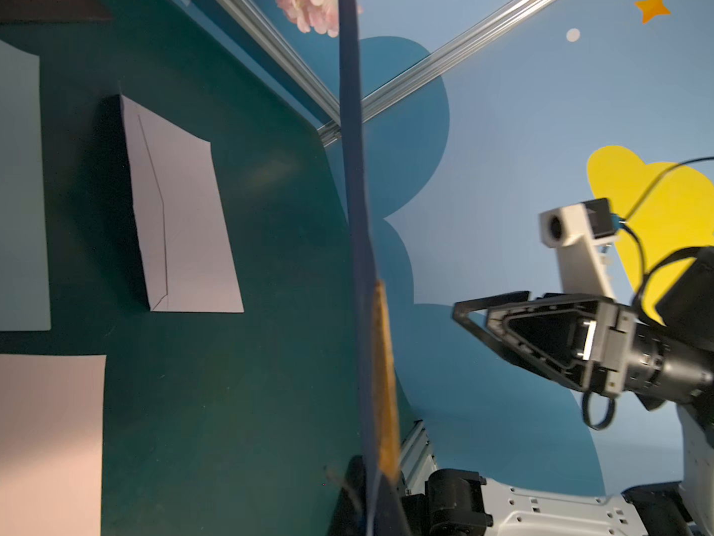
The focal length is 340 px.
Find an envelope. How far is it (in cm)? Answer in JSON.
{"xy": [178, 209], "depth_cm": 35.0}
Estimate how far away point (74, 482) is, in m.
0.207
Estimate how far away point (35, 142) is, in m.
0.251
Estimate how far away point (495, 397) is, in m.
0.723
